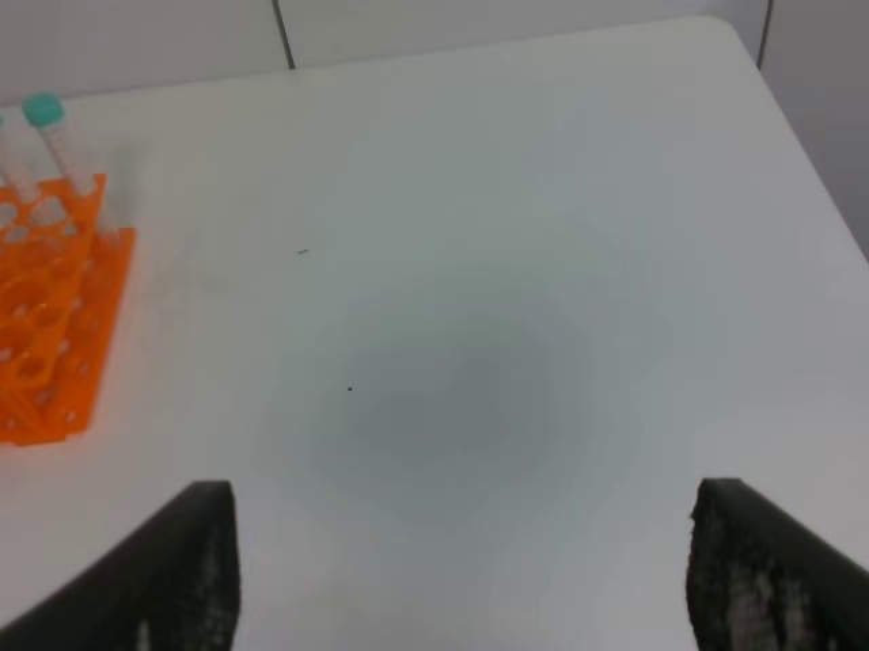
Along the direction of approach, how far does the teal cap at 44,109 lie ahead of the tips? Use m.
0.384 m
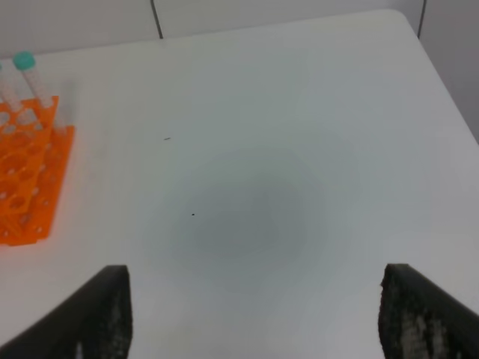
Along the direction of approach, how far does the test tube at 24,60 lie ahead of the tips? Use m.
0.384 m
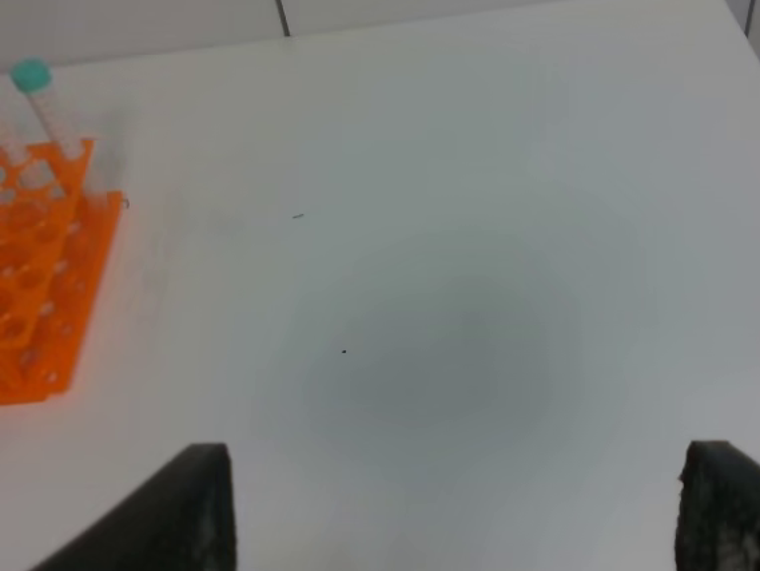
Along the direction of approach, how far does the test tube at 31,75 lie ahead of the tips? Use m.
0.382 m
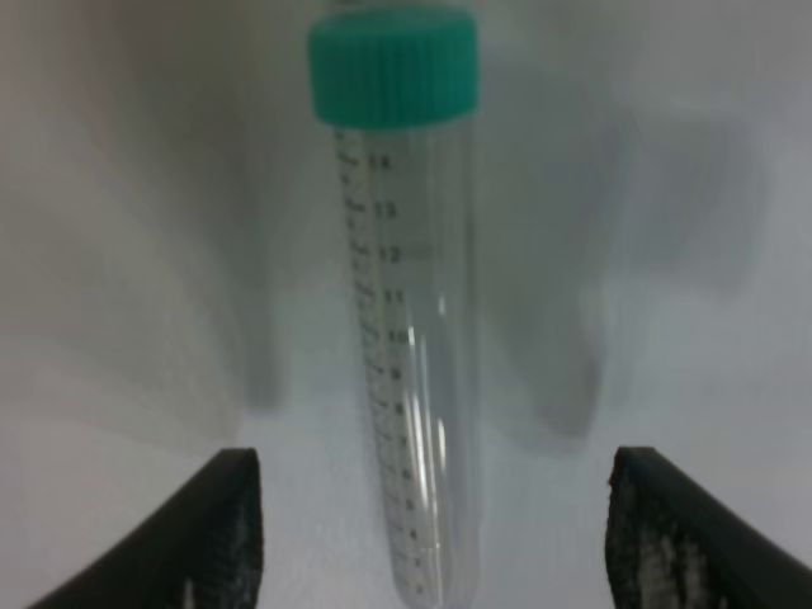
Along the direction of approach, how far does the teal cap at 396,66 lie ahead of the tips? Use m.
0.006 m
